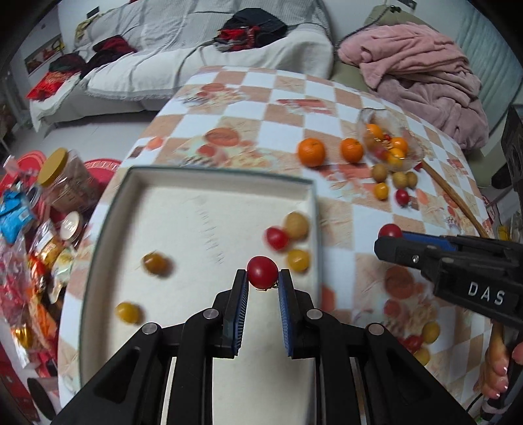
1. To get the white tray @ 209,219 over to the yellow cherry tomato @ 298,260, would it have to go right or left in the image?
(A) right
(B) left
A
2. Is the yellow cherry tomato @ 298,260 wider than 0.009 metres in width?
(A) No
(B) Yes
B
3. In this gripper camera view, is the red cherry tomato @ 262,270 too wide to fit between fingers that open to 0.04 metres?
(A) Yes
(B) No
B
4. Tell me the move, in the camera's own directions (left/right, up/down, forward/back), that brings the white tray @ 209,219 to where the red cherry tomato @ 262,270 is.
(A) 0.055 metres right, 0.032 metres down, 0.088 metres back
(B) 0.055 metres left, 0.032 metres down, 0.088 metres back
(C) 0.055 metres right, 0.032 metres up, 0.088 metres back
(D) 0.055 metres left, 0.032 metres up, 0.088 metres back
A
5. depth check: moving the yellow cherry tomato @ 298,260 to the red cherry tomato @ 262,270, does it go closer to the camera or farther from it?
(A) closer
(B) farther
A
